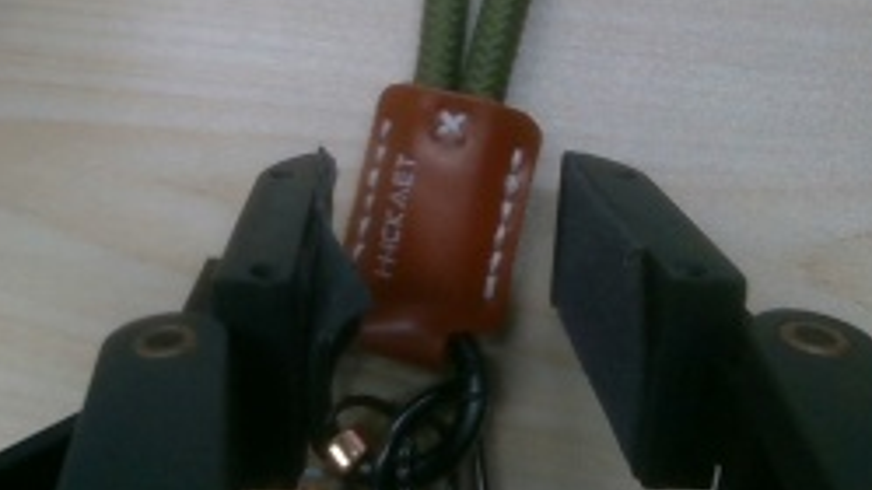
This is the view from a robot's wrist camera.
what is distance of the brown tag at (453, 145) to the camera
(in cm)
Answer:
11.0 cm
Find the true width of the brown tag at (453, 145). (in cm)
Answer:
2.3 cm
